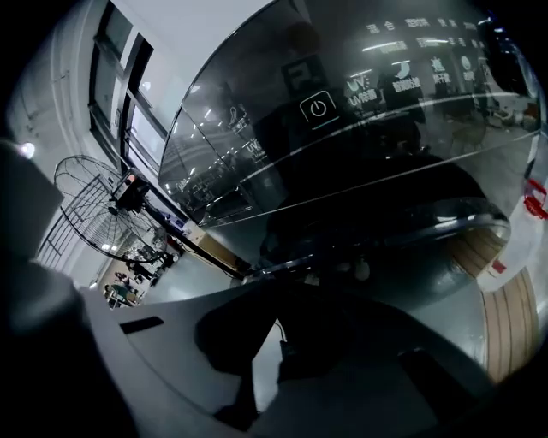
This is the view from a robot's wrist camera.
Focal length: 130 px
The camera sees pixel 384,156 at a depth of 6.1 centimeters.
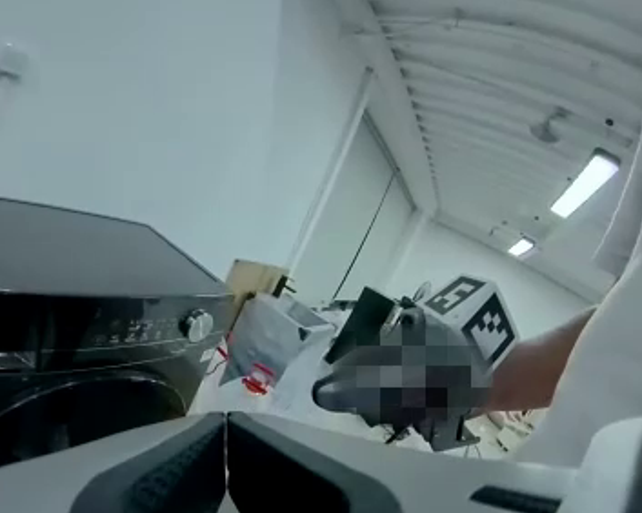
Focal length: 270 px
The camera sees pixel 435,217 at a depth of 540.0 centimeters.
